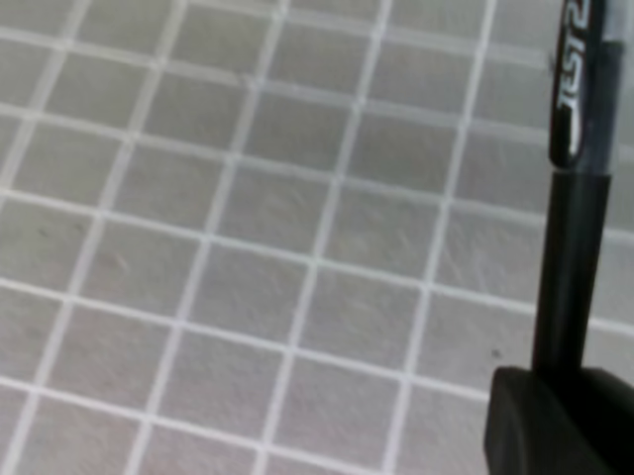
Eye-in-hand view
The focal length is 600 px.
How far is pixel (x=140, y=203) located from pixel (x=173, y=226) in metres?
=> 0.021
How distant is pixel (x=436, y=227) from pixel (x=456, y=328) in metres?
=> 0.054
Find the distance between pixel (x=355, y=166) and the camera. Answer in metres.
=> 0.324
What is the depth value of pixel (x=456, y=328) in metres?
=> 0.303
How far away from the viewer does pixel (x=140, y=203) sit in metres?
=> 0.314
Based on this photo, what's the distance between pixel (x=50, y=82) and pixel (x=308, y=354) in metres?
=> 0.201
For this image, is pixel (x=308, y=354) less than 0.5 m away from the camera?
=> Yes.
